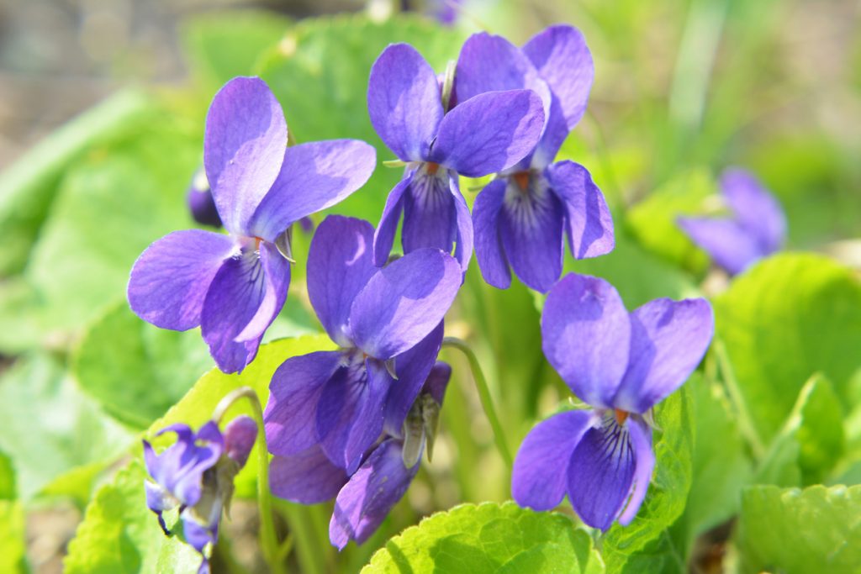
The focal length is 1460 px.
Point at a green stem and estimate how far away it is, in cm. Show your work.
Position in the image: (482, 397)
Opposite edges: (453, 336), (511, 466)
Size in pixels = √((511 − 453)² + (466 − 336)²) = 142 px
Physical size ≈ 1.1 cm
Distance from the camera = focal length × physical size ÷ size in pixels = 1460 × 1.1 ÷ 142 = 11.3 cm
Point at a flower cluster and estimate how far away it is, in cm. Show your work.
Position in the image: (413, 292)
Opposite edges: (145, 318), (701, 301)
Size in pixels = √((701 − 145)² + (318 − 301)²) = 556 px
Physical size ≈ 4.2 cm
Distance from the camera = focal length × physical size ÷ size in pixels = 1460 × 4.2 ÷ 556 = 11.0 cm
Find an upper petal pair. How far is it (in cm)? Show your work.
Position in the image: (454, 130)
Opposite edges: (367, 88), (533, 147)
Size in pixels = √((533 − 367)² + (147 − 88)²) = 176 px
Physical size ≈ 1.3 cm
Distance from the camera = focal length × physical size ÷ size in pixels = 1460 × 1.3 ÷ 176 = 10.8 cm
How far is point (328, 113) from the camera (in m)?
0.15
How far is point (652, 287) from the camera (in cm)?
14.6
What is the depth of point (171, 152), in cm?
16.7
